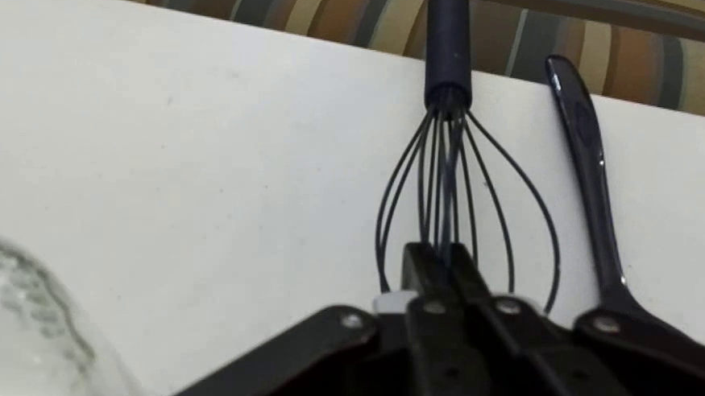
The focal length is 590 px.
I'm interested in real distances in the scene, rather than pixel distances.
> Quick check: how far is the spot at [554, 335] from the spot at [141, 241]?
207mm
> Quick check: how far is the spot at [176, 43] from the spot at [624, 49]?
296mm
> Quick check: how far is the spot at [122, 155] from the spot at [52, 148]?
39mm
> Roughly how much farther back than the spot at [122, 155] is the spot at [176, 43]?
51mm
